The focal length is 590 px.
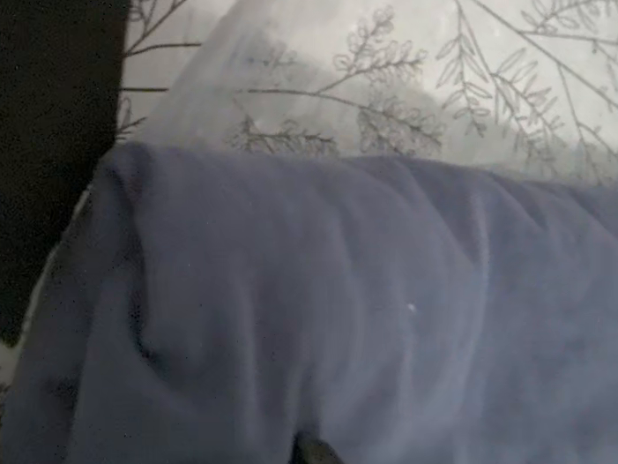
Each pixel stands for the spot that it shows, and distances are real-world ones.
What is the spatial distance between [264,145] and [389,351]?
4.1 centimetres

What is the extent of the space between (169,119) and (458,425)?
7.2cm

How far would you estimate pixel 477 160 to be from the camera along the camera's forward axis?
0.157 meters

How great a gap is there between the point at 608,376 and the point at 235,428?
0.338ft

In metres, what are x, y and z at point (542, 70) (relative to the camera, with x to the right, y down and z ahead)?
(0.053, -0.038, 0.164)

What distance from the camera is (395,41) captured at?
0.439ft

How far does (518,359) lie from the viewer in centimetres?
13.8

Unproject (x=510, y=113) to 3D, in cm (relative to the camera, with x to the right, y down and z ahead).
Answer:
(4.5, -2.8, 16.0)

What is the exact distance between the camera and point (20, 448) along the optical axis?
0.281 ft

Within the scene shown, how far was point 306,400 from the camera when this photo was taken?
90 mm

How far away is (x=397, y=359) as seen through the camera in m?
0.105

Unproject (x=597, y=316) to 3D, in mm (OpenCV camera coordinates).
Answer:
(56, 14, 152)

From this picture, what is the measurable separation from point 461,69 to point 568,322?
0.053 meters

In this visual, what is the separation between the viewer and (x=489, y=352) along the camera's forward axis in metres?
0.132

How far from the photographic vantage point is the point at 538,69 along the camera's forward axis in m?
0.163

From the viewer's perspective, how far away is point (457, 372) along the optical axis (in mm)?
121
